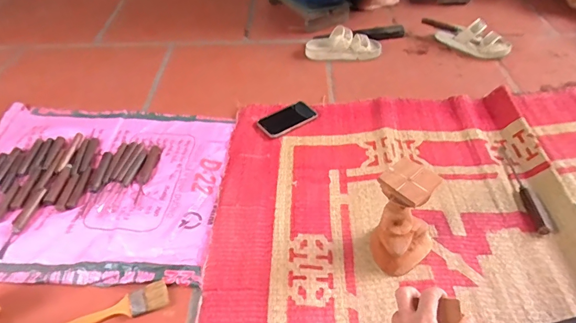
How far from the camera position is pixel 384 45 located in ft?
3.879

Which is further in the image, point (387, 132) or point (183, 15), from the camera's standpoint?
point (183, 15)

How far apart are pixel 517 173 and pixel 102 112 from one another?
3.270ft

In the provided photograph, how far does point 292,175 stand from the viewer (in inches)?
34.72

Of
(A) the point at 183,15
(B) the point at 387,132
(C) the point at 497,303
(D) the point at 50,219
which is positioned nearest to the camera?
(C) the point at 497,303

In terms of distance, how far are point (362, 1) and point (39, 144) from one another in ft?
3.294

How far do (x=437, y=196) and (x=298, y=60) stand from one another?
592mm

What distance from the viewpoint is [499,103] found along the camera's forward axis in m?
0.978

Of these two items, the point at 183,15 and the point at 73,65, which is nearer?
the point at 73,65

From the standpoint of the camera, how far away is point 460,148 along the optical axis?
0.931m

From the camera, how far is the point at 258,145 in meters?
0.950

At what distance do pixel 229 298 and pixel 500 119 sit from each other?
0.747 meters

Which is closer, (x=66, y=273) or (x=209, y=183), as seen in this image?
(x=66, y=273)

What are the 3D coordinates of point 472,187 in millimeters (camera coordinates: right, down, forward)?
(387, 55, 849)

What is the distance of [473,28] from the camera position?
1099 millimetres

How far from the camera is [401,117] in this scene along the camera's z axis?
1.007m

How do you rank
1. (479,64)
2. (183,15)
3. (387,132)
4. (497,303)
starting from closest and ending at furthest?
(497,303), (387,132), (479,64), (183,15)

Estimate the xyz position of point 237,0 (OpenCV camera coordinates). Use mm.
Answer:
(-181, -582, 1458)

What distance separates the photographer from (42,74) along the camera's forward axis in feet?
3.768

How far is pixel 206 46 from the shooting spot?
4.162ft

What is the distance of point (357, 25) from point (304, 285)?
95.1 centimetres

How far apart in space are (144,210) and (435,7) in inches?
46.94

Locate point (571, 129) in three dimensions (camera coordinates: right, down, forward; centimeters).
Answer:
(64.7, -7.4, 92.6)
